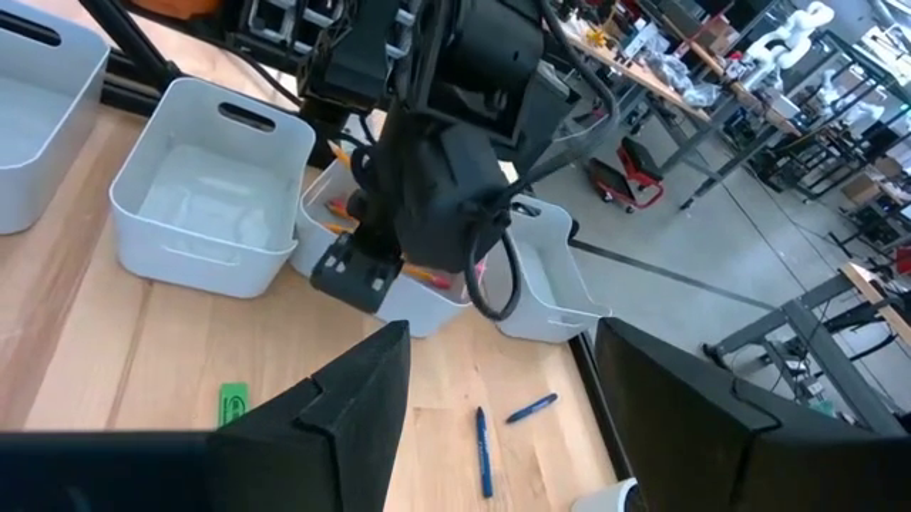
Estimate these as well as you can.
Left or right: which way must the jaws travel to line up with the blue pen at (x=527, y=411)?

Confirmed: right.

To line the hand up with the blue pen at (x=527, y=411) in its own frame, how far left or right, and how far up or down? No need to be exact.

It's 7 centimetres to the right and 28 centimetres down.

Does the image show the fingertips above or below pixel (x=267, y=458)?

In the image, the fingertips are above pixel (x=267, y=458).

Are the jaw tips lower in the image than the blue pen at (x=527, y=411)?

No.

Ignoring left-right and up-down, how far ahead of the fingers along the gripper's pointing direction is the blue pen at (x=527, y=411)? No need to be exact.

Approx. 32 centimetres.

